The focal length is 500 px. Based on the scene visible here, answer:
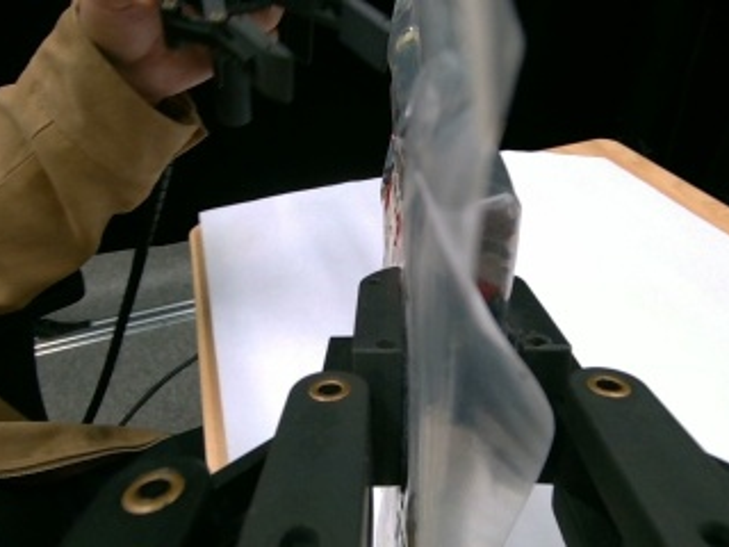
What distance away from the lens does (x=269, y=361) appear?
394mm

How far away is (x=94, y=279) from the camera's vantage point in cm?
158.5

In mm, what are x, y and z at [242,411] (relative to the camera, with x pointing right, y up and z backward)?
(-87, -99, -360)

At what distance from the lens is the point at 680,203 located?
1.791ft

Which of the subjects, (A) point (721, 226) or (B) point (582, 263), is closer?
(B) point (582, 263)

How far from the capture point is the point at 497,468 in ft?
0.245

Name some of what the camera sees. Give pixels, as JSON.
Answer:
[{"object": "clear bag", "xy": [461, 283]}]

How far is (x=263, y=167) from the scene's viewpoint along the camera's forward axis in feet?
3.939

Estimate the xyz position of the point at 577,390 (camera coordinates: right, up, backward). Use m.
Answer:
(0.031, -0.017, -0.071)

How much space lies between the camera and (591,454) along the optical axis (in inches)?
2.48

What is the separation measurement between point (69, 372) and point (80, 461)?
105.5cm

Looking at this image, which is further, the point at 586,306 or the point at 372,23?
the point at 586,306

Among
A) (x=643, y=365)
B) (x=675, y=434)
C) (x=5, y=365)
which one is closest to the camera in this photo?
(x=675, y=434)

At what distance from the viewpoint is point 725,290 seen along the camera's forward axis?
415 millimetres

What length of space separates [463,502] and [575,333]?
34.8 cm

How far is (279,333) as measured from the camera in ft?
1.366

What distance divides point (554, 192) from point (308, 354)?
1.149 ft

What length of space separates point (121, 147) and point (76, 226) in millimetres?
74
